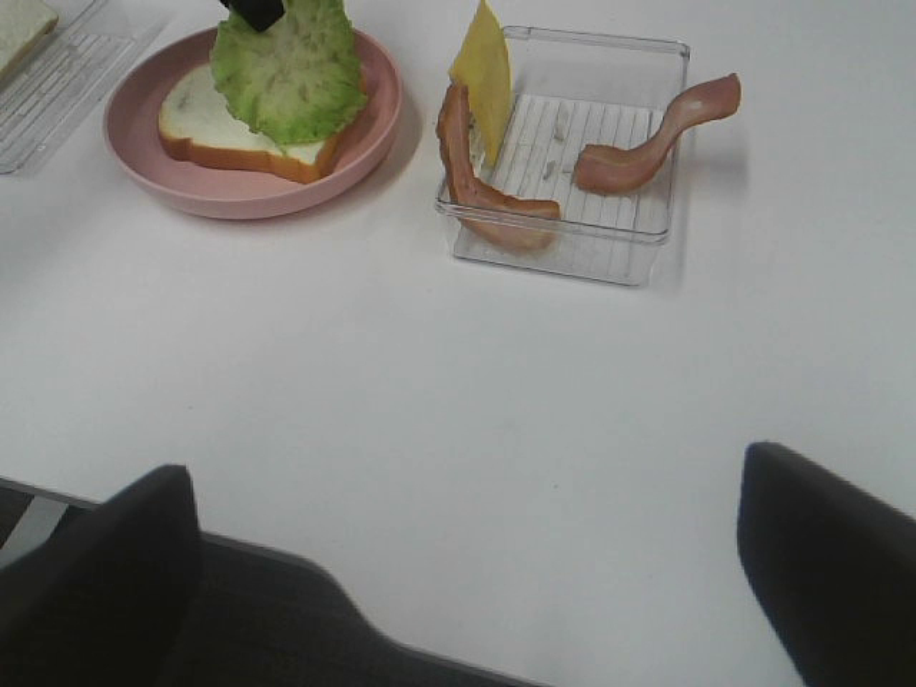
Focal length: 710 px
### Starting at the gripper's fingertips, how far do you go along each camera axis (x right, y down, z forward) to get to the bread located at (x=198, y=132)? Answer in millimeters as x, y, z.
(-173, -154, 360)

